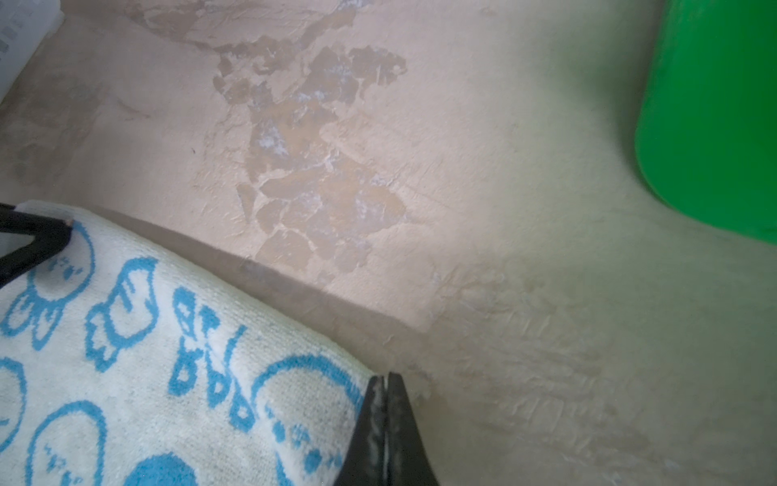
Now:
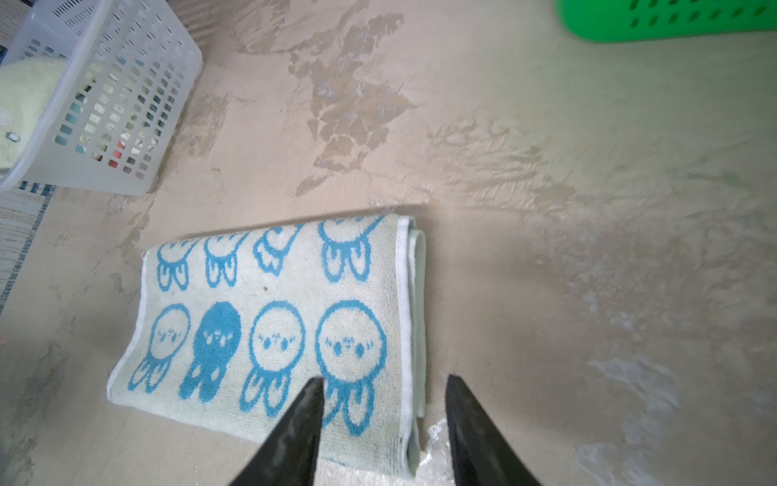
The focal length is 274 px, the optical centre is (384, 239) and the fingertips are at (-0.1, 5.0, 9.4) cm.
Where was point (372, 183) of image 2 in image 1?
[339, 335]
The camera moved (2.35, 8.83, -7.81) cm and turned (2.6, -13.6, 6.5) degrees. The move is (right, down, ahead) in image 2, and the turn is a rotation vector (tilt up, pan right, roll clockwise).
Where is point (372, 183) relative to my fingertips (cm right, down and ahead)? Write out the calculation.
Same point in image 1: (339, 335)
Lens distortion: small
Corrected for the turn = (339, 335) rotated by (-2.6, 13.6, -6.5) degrees = (416, 349)
Shift in y = 349 - 183 = 166 px
Pixels from centre = 349 - 239 = 110 px
Depth = (focal length · move down - pixels from centre · move ahead) / shift = (274 · 8.83 - 110 · (-7.81)) / 166 = (2419.42 - (-859.1)) / 166 = 3278.52 / 166 = 19.8 cm
Right of the camera ≈ -0.8 cm
Down from the camera ≈ -3.8 cm
From the fingertips = (right, down, depth) - fingertips = (-0.8, -3.8, 19.8) - (-0.1, 5.0, 9.4) = (-0.7, -8.8, 10.4) cm
Would closing now pinch that exact spot? no
